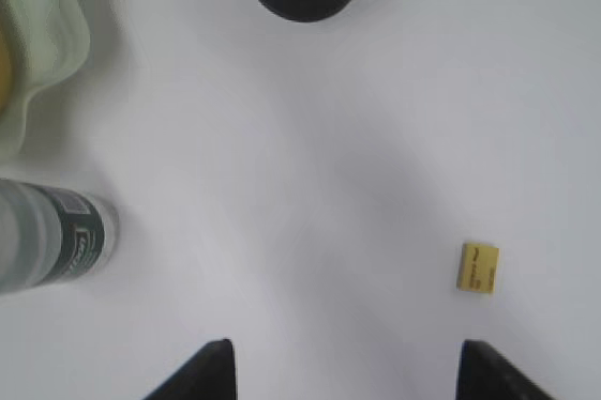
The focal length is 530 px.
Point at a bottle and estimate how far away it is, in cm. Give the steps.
Location: (51, 234)
Opposite edges: (54, 188), (54, 281)
Size in pixels = 281 - 188 = 93 px
Physical size: about 4.8 cm
Distance = focal length * physical size / size in pixels = 530 * 4.8 / 93 = 27.4 cm
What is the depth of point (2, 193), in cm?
23.0
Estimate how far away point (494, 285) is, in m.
0.35
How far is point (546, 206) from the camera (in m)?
0.36
